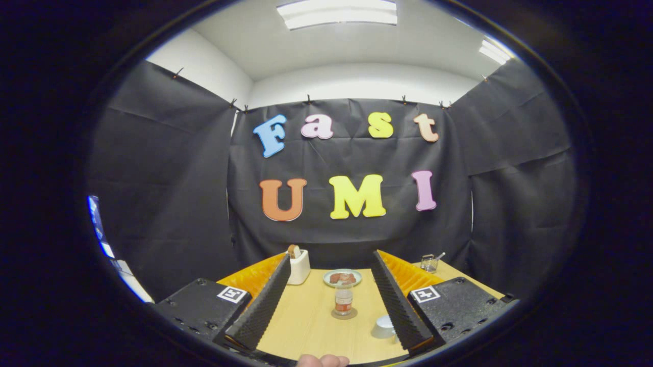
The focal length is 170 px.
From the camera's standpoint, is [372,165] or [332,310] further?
[372,165]

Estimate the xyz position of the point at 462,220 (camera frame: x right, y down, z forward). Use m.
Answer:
(0.938, 0.252, 0.897)

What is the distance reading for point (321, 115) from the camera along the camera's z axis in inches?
42.37

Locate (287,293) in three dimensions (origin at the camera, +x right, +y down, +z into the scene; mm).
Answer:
(-179, 488, 542)

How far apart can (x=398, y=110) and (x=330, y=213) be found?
3.306 feet

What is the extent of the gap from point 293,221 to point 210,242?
1.781 ft

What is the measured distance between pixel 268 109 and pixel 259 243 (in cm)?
112.3

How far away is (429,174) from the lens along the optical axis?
3.163 ft

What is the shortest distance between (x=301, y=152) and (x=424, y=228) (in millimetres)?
960

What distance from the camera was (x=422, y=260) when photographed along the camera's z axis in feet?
2.317

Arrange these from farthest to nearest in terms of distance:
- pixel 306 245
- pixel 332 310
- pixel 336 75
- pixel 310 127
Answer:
1. pixel 336 75
2. pixel 310 127
3. pixel 306 245
4. pixel 332 310

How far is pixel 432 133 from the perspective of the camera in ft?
3.318

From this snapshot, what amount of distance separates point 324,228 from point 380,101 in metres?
1.143

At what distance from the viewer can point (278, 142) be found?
1042mm

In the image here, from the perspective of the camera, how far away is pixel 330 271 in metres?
0.749

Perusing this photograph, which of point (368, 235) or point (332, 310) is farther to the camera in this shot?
point (368, 235)

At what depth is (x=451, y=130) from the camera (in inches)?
39.53

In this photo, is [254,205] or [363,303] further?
[254,205]

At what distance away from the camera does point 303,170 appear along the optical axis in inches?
39.34

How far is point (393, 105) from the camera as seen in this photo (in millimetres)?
1084

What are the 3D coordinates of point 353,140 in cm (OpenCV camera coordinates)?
(14.6, -36.8, 103.0)

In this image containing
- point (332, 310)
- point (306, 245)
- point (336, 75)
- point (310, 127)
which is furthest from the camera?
point (336, 75)

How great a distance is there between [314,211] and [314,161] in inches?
13.69
